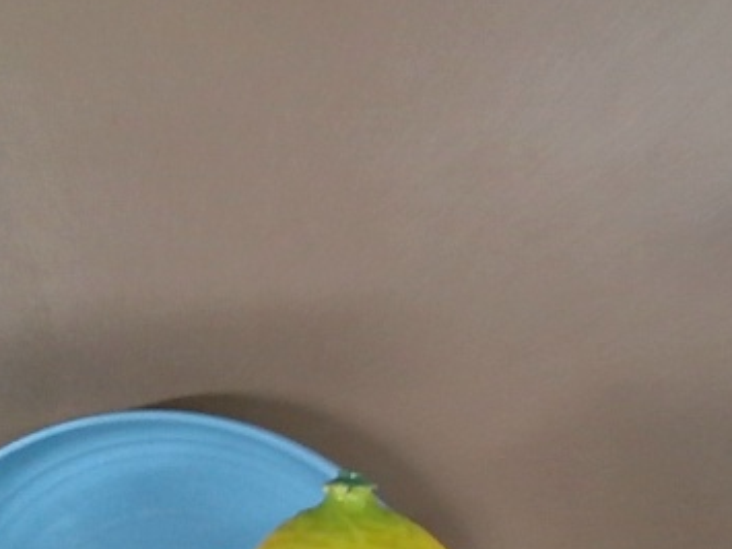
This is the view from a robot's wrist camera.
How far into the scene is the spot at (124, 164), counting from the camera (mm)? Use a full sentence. Measured from the camera, the spot at (124, 164) is 269 mm away.
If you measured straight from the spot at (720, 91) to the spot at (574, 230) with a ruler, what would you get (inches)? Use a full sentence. As the crow flies, the spot at (720, 91) to the spot at (574, 230) is 2.6 in.
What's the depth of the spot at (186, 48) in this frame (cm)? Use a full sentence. The estimated depth of the spot at (186, 48) from the camera is 26.7 cm.
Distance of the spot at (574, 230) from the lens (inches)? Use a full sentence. Seen from the camera, the spot at (574, 230) lies at a depth of 10.5 in.
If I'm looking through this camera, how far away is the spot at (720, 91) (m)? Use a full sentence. In this image, the depth of the spot at (720, 91) is roughly 0.263 m.
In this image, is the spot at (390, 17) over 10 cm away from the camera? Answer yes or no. yes
